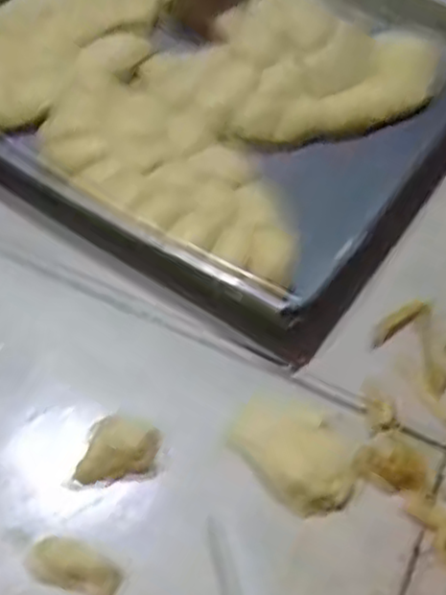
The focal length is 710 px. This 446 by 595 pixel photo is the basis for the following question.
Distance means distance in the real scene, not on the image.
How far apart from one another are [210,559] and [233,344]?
168mm

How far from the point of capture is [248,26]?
29.46 inches

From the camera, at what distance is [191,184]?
612 millimetres

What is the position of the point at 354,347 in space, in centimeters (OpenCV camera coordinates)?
(10.2, 4.0, 55.4)

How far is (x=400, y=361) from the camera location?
549 millimetres

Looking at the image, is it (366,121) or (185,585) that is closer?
(185,585)

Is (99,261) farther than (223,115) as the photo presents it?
No

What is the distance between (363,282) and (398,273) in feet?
0.11

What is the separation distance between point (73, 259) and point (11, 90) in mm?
195

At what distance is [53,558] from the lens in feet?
1.40

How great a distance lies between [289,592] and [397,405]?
0.16 meters

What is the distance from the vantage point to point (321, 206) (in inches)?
23.99

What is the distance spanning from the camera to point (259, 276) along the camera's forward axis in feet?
1.84

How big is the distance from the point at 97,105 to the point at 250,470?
36.9 cm

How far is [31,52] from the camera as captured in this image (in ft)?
2.27

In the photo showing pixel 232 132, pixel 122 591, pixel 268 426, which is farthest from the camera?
pixel 232 132

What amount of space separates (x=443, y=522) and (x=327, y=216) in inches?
10.36

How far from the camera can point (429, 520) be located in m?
0.47

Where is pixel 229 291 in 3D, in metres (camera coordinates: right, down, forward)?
(0.005, -0.004, 0.547)

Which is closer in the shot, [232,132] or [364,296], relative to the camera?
[364,296]

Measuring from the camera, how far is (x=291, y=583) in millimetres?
437

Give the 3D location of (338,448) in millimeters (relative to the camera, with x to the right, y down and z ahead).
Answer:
(81, 106, 493)

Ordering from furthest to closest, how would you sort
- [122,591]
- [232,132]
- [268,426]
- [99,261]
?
[232,132], [99,261], [268,426], [122,591]
